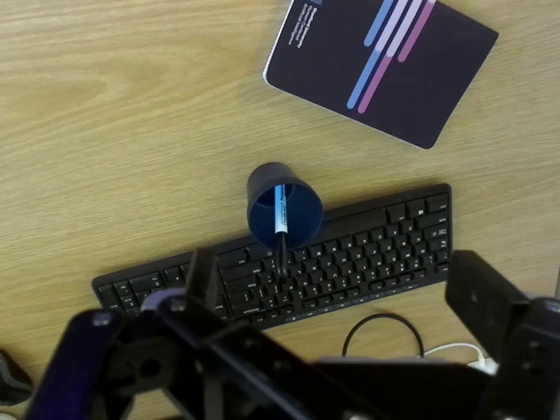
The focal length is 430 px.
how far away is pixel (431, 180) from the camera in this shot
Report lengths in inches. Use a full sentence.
Pixel (431, 180) has a depth from the camera of 21.6 inches.

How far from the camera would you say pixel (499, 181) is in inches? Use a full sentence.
Pixel (499, 181) is at a depth of 22.4 inches.

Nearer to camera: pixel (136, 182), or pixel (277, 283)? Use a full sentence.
Checking pixel (136, 182) against pixel (277, 283), the one with less depth is pixel (136, 182).

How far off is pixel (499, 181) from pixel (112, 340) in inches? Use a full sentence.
Measured point to point, pixel (112, 340) and pixel (499, 181) are 22.6 inches apart.

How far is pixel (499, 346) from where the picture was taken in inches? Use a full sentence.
The range from the camera to pixel (499, 346) is 5.2 inches.

